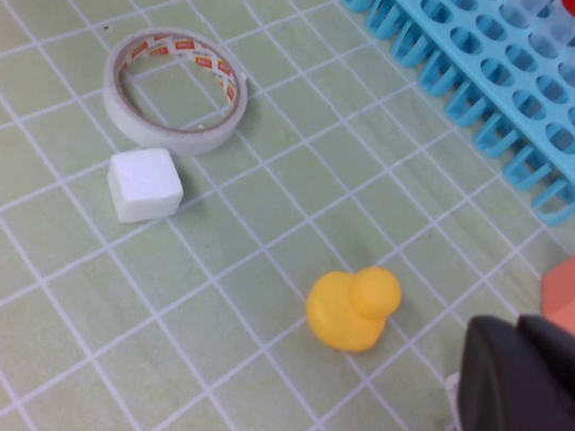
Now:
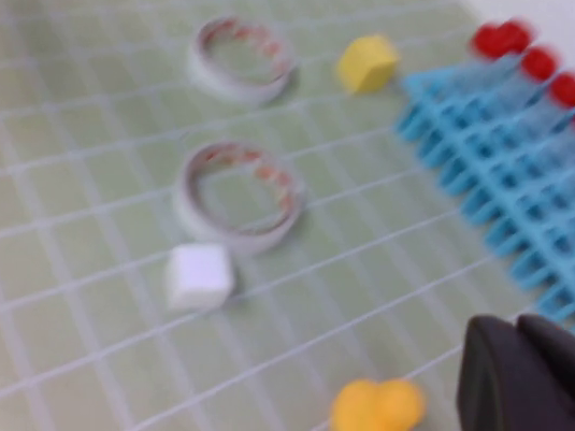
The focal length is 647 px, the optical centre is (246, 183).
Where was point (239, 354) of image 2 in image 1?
[199, 262]
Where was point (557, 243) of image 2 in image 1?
[523, 105]
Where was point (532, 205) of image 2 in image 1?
[494, 68]
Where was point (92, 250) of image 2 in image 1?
[16, 170]
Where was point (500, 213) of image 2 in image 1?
[462, 79]
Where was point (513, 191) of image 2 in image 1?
[473, 55]
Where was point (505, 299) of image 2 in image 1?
[472, 169]
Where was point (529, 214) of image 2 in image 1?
[492, 78]
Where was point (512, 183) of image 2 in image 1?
[472, 46]
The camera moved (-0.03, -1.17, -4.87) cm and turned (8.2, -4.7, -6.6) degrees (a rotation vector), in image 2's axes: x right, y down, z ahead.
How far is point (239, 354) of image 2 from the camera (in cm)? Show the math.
Match in image 1: (199, 262)
Lens distortion: small
Without the rotation = (199, 262) rotated by (-8.2, 4.7, 6.6) degrees = (237, 355)
Shift in x = 237 - 239 = -2 px, too small to triangulate
Depth ≈ 41.5 cm
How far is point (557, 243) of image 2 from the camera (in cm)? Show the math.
Match in image 1: (523, 105)
Lens distortion: small
Without the rotation = (523, 105) rotated by (-8.2, 4.7, 6.6) degrees = (589, 233)
Shift in x = 589 - 557 = 32 px
Pixels from centre = 589 - 246 = 343 px
Depth = (focal length · move right - pixels from centre · move ahead) / shift = (647 · (-0.03) - 343 · (-4.87)) / 32 = (-19.41 - (-1670.41)) / 32 = 1651 / 32 = 51.6 cm
